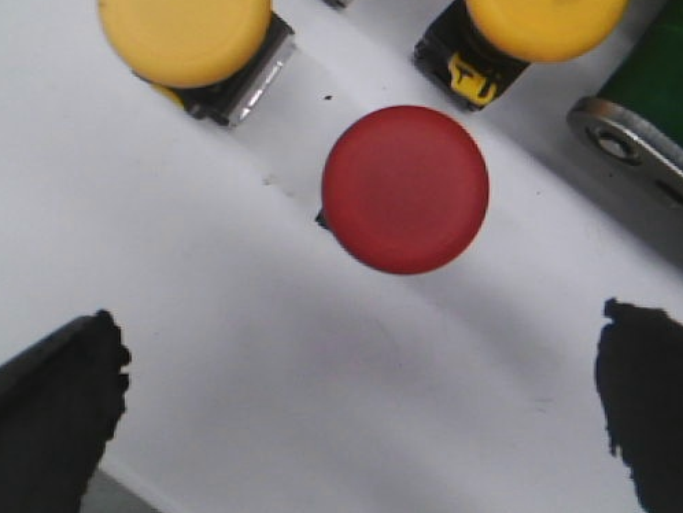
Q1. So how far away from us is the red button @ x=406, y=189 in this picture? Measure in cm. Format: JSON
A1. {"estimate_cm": 15.0}

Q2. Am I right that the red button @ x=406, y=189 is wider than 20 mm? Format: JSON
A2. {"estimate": true}

